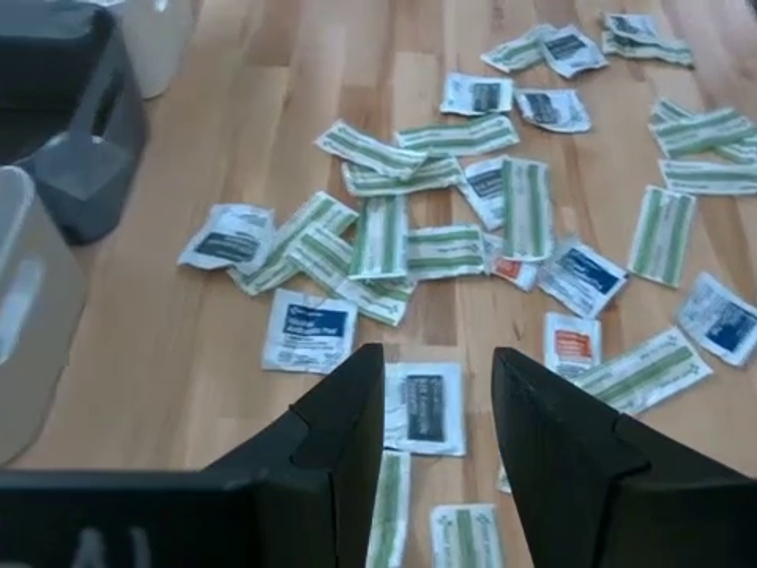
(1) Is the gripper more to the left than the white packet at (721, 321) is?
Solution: Yes
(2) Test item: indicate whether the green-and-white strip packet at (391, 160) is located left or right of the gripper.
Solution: Left
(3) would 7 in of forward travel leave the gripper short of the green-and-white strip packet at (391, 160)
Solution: Yes
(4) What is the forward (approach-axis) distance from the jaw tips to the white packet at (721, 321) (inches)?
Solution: 8 in
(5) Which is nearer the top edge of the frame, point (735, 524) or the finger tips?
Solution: The finger tips
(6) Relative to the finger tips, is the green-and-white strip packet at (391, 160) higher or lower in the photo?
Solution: Higher
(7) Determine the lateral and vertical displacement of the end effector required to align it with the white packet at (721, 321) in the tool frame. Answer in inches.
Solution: Right by 8 in; down by 3 in
